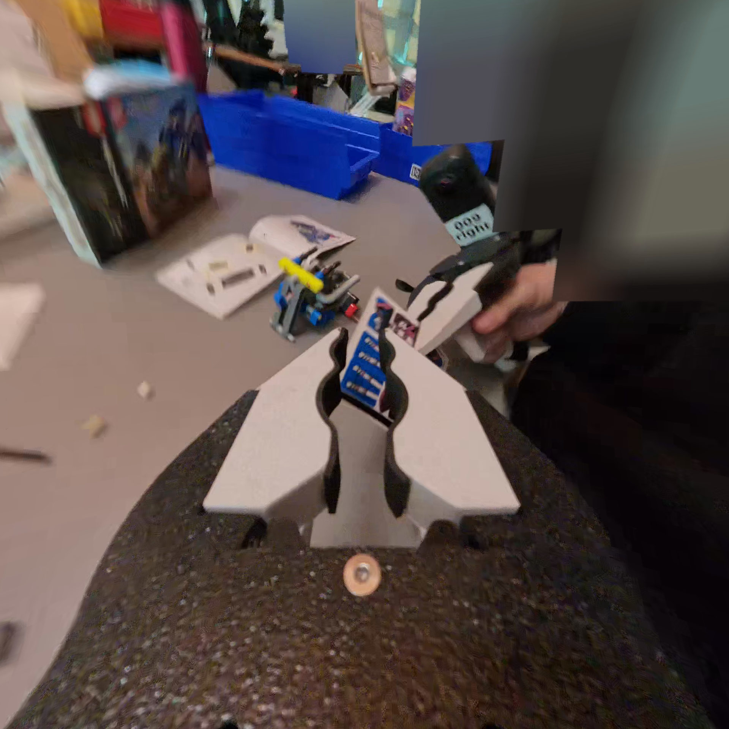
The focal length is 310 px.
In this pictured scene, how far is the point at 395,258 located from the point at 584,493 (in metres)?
0.368

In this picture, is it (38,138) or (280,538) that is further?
(38,138)

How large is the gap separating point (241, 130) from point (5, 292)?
0.450 m

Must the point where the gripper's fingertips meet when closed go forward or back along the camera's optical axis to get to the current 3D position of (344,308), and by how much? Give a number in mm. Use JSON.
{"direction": "forward", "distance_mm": 190}

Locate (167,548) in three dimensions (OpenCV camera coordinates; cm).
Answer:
(-3.7, 3.4, 5.7)

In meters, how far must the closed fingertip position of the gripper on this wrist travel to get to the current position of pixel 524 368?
0.253

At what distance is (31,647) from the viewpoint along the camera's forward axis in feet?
0.470

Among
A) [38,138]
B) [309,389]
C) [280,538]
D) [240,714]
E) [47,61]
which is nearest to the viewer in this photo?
[240,714]

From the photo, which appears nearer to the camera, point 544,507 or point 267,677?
point 267,677

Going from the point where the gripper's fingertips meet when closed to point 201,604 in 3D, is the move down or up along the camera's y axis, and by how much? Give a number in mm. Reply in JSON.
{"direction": "down", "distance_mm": 51}

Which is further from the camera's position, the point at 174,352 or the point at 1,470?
the point at 174,352

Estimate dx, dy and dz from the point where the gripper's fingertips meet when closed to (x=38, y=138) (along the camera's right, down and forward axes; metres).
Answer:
(-0.264, -0.169, 0.096)

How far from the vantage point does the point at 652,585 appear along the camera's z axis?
163 millimetres

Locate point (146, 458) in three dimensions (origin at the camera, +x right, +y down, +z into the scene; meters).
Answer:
(-0.149, 0.064, 0.208)

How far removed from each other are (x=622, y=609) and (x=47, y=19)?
635 mm

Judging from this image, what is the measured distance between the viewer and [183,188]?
1.412 feet

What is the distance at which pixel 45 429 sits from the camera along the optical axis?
0.211 meters

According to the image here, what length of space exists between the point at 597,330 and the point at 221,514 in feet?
1.062

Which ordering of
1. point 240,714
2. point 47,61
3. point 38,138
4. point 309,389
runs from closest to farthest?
1. point 240,714
2. point 309,389
3. point 38,138
4. point 47,61

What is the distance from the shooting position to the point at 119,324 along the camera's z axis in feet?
0.940

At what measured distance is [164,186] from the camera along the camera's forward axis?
0.389m

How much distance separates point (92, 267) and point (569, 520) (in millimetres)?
457

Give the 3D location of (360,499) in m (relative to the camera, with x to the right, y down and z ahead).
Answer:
(-0.002, 0.093, 0.211)

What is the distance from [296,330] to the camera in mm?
318

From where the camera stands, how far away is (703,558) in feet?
0.490

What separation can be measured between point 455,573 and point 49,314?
390 millimetres

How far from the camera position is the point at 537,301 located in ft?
0.831
